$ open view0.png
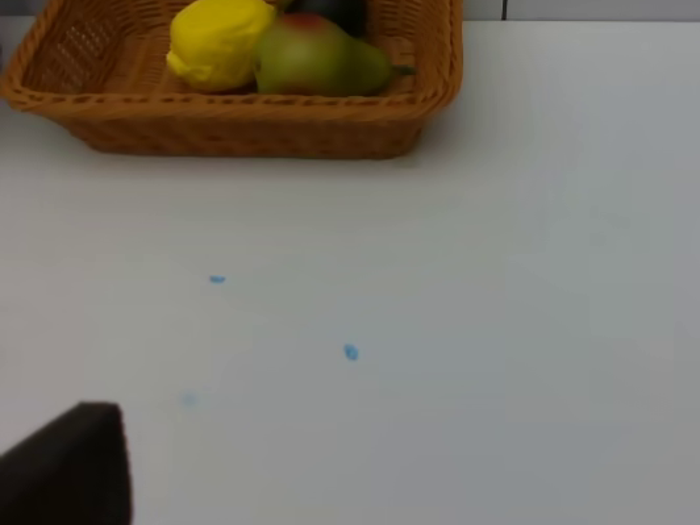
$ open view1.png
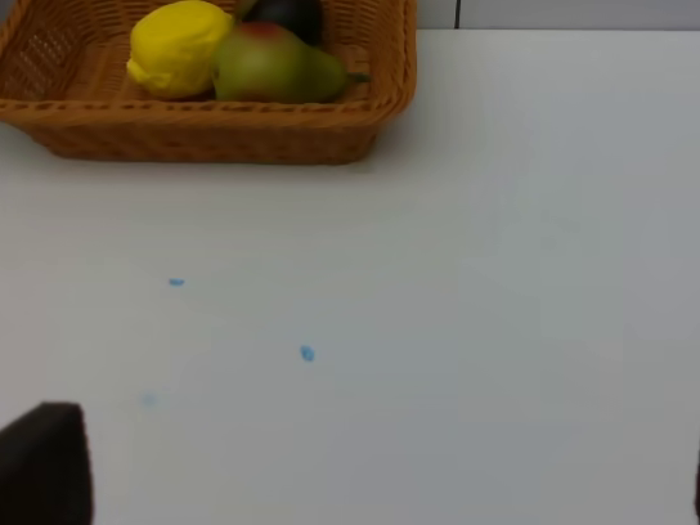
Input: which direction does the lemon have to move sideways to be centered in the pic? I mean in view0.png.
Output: Right
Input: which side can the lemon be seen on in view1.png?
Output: Left
